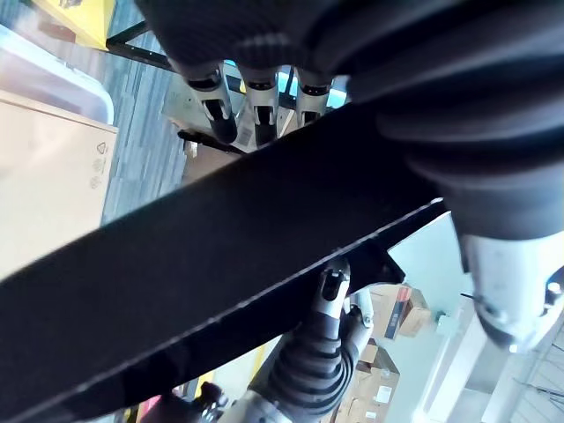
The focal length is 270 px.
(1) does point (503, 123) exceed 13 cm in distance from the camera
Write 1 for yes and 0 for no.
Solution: 0
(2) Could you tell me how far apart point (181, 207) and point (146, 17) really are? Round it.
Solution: Measured in 3D, the distance from point (181, 207) to point (146, 17) is 5 cm.
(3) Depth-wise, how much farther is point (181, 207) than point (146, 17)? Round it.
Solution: The range offset of point (181, 207) beyond point (146, 17) is 3 cm.
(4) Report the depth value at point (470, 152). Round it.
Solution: Point (470, 152) appears at a camera distance of 6 cm.
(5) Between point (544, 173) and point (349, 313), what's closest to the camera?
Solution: Comparing point (544, 173) and point (349, 313), the smaller distance from the camera belongs to point (544, 173).
